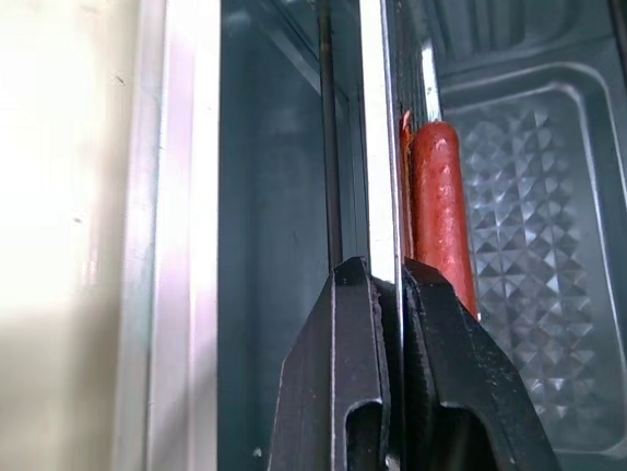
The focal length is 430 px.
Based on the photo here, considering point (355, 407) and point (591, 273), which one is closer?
point (355, 407)

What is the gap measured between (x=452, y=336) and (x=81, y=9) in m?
0.148

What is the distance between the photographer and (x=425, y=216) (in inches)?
4.24

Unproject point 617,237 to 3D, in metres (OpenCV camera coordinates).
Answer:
(0.161, 0.001, 0.226)

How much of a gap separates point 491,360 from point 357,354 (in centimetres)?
2.0

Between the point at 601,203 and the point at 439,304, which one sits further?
the point at 601,203

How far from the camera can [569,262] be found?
9.35 inches

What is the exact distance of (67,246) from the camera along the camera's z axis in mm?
122

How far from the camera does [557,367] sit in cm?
23.4

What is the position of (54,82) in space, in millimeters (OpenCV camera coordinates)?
(-80, -47, 132)

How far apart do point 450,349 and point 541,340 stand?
0.689 ft

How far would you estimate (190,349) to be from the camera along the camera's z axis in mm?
106

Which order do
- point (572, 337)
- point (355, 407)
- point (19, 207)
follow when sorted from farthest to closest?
point (572, 337) → point (19, 207) → point (355, 407)

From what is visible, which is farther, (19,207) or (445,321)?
(19,207)

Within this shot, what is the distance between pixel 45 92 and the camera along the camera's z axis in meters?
0.130

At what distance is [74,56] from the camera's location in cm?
13.5

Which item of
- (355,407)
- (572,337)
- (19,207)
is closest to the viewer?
(355,407)

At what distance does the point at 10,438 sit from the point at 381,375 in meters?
0.101

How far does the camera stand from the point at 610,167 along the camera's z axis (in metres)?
0.235

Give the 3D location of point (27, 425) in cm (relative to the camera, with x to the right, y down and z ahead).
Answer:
(-7.4, 4.9, 10.9)

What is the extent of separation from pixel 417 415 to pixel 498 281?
0.211m

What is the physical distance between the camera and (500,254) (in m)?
0.253

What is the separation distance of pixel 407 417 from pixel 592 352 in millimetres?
211
